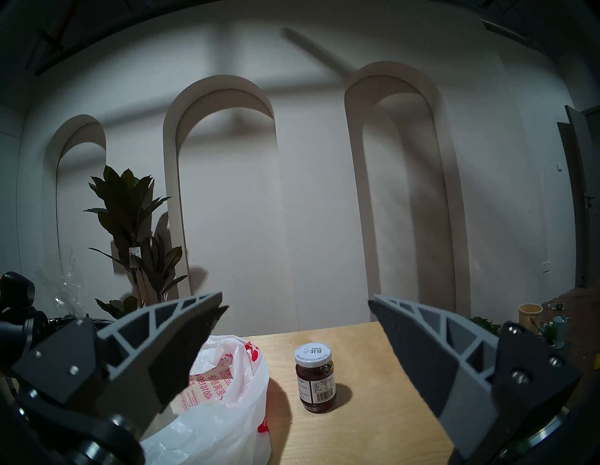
depth from camera for the jar
Answer in centimetres. Answer: About 30.7 centimeters
What is the true length of the jar, not its size in pixels in centimetres? Answer: About 10.5 centimeters
